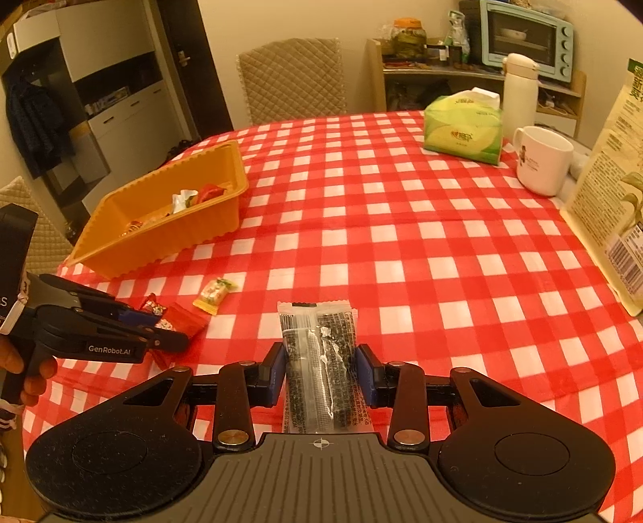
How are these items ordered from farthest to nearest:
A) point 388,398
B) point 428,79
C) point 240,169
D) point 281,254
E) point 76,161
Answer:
point 76,161
point 428,79
point 240,169
point 281,254
point 388,398

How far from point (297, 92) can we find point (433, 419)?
126.8 centimetres

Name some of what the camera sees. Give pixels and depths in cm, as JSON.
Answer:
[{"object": "black sachet", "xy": [321, 362], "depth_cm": 13.6}]

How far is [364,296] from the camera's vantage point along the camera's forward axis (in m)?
0.281

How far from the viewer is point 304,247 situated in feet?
1.106

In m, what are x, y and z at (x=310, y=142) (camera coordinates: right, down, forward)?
(-0.019, -0.267, 0.549)

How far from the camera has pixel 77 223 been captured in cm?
175.1

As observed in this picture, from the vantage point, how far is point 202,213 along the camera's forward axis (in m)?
0.333

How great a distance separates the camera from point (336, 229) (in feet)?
1.145

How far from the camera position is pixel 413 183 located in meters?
0.399

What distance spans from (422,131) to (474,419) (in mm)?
590

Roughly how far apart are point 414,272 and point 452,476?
0.258 m

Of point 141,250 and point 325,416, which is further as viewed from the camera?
point 141,250

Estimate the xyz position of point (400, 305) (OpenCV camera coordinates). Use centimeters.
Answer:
(7.3, 2.4, 26.7)

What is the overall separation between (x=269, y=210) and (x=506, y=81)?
492 millimetres

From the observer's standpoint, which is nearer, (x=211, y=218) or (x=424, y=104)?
(x=211, y=218)

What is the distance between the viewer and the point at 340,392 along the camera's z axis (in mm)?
129

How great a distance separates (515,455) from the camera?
4.5 cm
